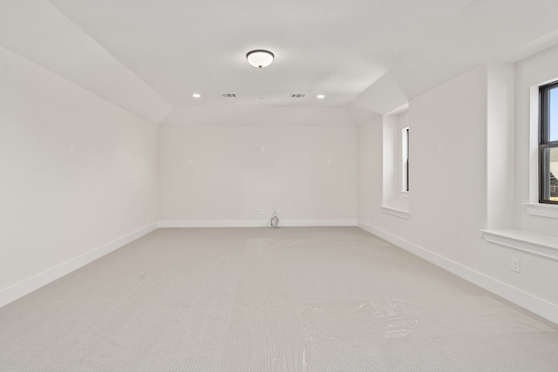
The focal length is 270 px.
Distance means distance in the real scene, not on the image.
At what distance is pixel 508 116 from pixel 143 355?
3786mm

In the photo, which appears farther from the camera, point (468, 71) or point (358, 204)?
point (358, 204)

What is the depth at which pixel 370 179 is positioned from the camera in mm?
5742

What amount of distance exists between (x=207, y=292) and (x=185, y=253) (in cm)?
155

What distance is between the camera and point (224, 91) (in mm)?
4648

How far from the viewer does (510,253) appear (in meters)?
2.50

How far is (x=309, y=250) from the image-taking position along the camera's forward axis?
424 centimetres

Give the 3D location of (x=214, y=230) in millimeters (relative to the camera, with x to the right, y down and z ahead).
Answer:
(-1398, 970, 5902)

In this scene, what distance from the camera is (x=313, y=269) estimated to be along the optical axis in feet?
10.9

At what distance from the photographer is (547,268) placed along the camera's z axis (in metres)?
2.17

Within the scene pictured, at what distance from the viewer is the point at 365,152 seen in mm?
5961

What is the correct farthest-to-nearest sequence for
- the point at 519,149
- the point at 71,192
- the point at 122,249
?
the point at 122,249
the point at 71,192
the point at 519,149

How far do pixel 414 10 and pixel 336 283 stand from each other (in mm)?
2704

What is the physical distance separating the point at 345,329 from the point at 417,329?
52cm

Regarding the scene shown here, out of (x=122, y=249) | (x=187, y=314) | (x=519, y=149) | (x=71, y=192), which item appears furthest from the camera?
(x=122, y=249)

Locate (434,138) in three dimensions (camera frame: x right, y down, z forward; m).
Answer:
(2.03, -0.61, 3.53)

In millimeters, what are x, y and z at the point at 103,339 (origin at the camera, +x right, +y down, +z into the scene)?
(-1213, 1059, 1867)

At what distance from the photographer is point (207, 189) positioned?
6.30 metres

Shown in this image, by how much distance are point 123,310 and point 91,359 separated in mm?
641

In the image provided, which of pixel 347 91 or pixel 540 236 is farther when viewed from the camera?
pixel 347 91

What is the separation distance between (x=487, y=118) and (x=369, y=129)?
307 cm

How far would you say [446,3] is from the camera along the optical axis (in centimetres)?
229

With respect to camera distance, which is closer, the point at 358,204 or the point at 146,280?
the point at 146,280
